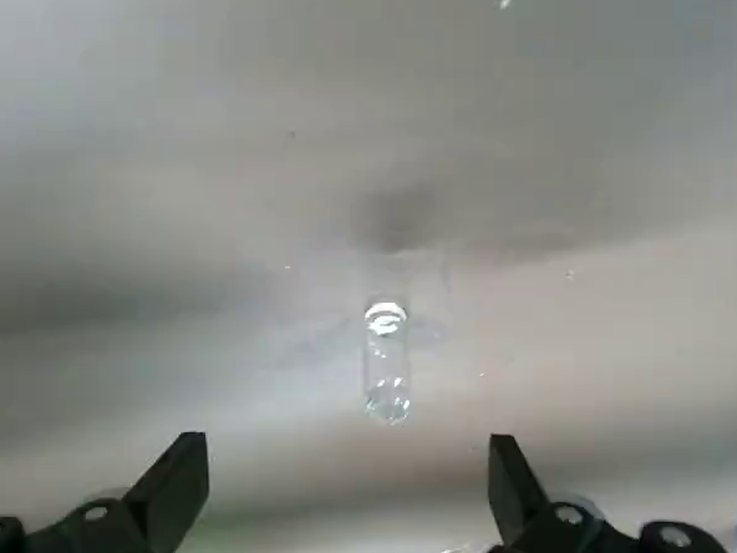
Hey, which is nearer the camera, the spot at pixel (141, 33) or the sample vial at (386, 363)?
The spot at pixel (141, 33)
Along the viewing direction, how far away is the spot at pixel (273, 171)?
23.4 cm
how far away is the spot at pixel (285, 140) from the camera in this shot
22.4 cm
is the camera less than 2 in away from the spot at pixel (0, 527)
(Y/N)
N
